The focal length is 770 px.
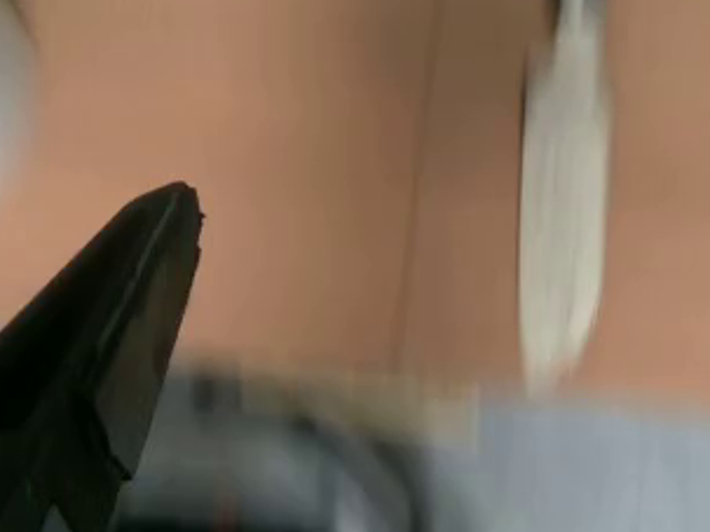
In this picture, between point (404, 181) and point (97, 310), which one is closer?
point (97, 310)

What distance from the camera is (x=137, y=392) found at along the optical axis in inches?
3.93

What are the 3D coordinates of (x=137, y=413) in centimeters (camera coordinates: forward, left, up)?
(10.0, 2.7, -1.8)

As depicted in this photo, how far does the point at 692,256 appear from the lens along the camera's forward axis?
0.383 metres

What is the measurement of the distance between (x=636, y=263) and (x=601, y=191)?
0.042m

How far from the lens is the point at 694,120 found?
15.70 inches

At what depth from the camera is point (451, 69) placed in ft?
1.409

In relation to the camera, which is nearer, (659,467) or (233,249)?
(233,249)

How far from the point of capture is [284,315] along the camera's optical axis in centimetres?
41.1

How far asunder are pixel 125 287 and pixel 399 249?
12.42 inches

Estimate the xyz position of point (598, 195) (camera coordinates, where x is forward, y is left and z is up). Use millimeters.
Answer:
(386, -127, 37)

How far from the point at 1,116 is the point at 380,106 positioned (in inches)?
8.04

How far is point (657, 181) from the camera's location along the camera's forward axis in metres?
0.394

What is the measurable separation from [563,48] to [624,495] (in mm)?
860

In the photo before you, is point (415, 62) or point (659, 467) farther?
point (659, 467)

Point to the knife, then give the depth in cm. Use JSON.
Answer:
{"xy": [561, 151], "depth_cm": 39.4}

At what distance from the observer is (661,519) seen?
3.525ft

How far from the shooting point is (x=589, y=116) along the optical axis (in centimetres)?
39.6
